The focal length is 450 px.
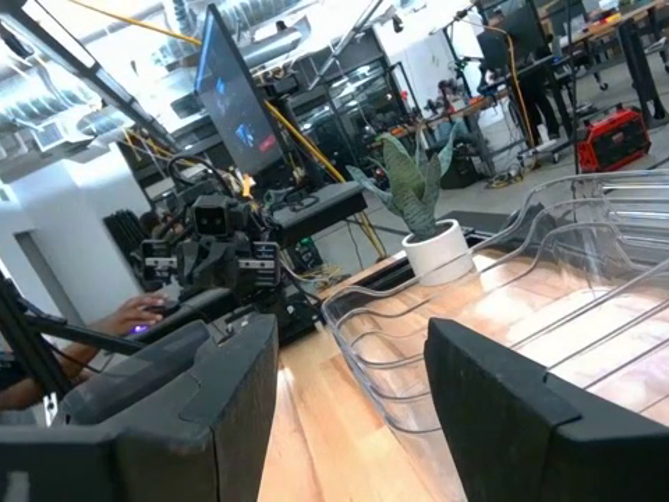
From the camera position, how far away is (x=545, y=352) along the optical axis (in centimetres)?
45.1

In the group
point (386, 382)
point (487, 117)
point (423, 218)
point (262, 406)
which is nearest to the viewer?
point (262, 406)

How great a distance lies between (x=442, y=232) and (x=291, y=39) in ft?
15.180

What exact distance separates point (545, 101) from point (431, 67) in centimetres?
125.3

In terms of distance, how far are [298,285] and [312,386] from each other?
0.778 feet

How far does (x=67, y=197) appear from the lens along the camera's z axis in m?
4.814

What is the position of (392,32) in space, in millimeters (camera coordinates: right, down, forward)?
(586, -2229, 4631)

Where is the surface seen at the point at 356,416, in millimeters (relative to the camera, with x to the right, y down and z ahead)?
(23, 176, 482)

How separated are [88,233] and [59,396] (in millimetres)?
4773

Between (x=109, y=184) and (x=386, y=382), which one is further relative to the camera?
(x=109, y=184)

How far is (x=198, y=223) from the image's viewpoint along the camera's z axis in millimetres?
579

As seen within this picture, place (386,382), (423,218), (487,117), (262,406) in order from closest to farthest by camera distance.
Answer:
1. (262,406)
2. (386,382)
3. (423,218)
4. (487,117)

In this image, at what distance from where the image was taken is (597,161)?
329.6 centimetres

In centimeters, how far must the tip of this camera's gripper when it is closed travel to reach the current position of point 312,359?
57.4

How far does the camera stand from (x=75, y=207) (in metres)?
4.828

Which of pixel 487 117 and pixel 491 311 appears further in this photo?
pixel 487 117

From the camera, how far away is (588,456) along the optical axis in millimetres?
54

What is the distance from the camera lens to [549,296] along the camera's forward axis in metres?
0.545

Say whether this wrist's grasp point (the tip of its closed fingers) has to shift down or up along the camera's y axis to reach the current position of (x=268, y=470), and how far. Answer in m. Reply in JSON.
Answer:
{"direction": "down", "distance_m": 0.204}

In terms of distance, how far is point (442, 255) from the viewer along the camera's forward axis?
0.694 metres

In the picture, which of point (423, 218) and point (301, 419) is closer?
point (301, 419)

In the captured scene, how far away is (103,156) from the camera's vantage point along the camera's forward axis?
4.861 m

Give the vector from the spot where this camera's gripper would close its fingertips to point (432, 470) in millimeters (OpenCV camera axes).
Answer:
(74, 159, 258)

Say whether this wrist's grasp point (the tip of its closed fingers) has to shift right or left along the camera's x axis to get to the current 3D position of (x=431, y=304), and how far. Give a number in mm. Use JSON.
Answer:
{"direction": "right", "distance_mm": 134}

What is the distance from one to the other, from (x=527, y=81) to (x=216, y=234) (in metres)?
3.964

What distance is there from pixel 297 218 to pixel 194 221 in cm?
50.2

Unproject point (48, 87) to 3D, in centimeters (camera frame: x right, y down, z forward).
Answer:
(-251.7, -143.9, 383.0)
